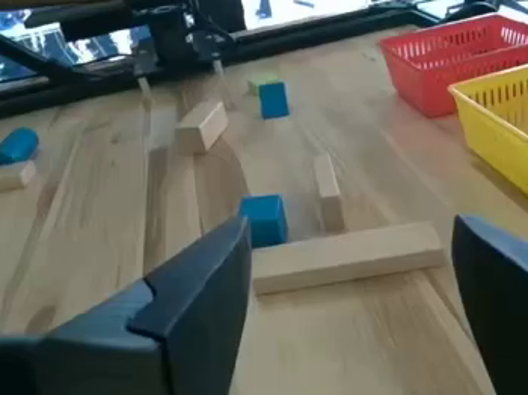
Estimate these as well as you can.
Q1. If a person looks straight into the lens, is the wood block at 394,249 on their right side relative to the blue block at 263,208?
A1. no

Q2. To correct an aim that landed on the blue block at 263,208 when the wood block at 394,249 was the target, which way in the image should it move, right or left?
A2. right

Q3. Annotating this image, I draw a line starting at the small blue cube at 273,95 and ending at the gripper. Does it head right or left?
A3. right

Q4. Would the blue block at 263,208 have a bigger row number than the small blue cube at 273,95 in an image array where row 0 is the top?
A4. yes

